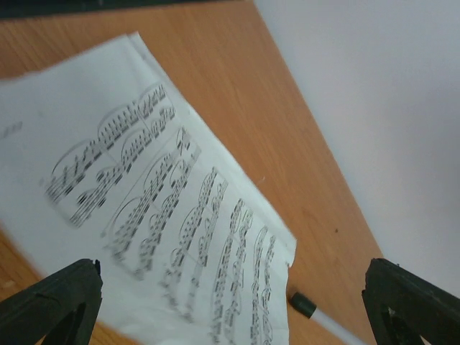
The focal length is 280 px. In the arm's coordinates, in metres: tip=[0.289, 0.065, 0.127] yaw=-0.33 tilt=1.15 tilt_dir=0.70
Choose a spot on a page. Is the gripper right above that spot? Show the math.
Page: at (117, 177)
Where the gripper would land: (81, 290)
Offset right in the picture ≈ 0.008 m
Offset up in the picture ≈ 0.077 m
Picture right, in the arm's axes = (cos(yaw), sin(yaw)) = (cos(-0.33), sin(-0.33)) = (0.946, -0.324)
Picture up, in the arm's axes = (-sin(yaw), cos(yaw)) = (0.324, 0.946)
Move = offset right × picture right + offset up × picture up = 0.008 × (0.946, -0.324) + 0.077 × (0.324, 0.946) = (0.033, 0.070) m
Target = tip + move = (0.289, 0.065) + (0.033, 0.070) = (0.322, 0.135) m
Distance to move = √(0.033² + 0.070²) = 0.077 m
Lined up (within 0.02 m)? 0.077 ≥ 0.02, so no
